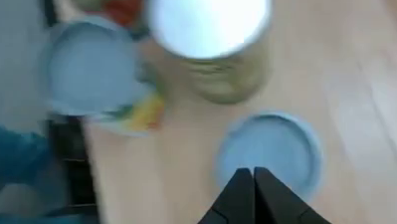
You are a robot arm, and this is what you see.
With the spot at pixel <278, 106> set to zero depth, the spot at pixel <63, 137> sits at 2.4 inches.
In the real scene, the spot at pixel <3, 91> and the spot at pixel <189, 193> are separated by 51.3 inches, point to point.
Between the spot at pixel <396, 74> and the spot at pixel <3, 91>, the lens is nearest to the spot at pixel <396, 74>.
